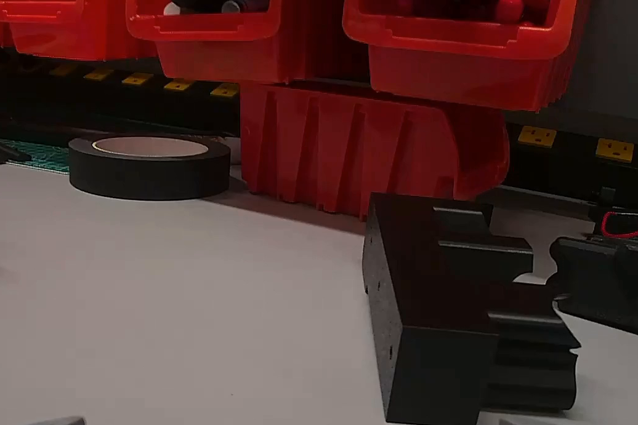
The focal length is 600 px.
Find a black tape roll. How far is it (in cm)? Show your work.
Pixel: (119, 166)
Endpoints: (68, 166), (230, 169)
Size in the image = sqrt((230 - 68)^2 + (169 - 166)^2) = 162 px
True size ≈ 10.5 cm
Depth = focal length * true size / size in the image = 600 * 10.5 / 162 = 38.9 cm
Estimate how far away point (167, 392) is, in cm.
17.6
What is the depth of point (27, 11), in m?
0.383
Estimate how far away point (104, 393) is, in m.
0.172
